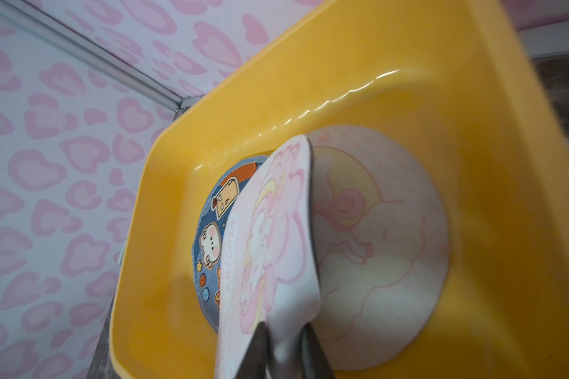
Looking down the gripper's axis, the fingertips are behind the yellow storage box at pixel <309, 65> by 5 in.
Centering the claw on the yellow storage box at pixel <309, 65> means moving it 1 in to the right and 4 in up.
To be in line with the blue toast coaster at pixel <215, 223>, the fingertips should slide 3 in to the left.
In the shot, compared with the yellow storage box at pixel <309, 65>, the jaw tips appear lower.
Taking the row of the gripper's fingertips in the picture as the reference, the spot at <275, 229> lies above it.
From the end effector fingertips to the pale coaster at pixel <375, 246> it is 3 in.
